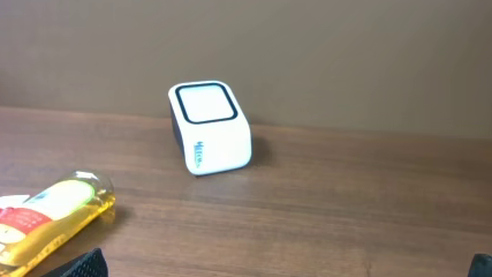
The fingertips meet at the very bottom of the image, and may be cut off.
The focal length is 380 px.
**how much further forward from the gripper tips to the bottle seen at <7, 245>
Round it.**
It's 0.16 metres.

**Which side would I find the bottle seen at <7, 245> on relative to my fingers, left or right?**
Should be left.

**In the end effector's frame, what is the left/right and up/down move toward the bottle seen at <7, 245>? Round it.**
You'd move 0.23 metres to the left and 0.13 metres down.

